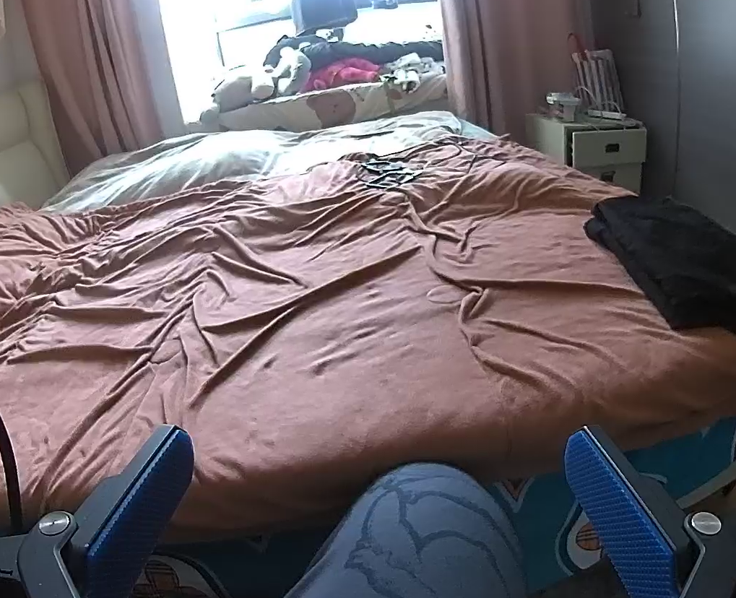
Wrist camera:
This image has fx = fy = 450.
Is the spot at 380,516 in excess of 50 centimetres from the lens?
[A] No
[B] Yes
[A]
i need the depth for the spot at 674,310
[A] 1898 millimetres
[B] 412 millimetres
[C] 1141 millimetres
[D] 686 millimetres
[B]
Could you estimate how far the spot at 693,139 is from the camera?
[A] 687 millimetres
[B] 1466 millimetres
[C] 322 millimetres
[B]
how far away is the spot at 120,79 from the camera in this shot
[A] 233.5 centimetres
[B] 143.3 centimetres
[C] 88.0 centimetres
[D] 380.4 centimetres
[B]
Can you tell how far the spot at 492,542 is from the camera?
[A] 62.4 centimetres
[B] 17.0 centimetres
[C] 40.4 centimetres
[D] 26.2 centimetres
[D]
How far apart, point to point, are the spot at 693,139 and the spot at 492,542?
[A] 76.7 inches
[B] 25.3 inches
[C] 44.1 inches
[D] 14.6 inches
[A]
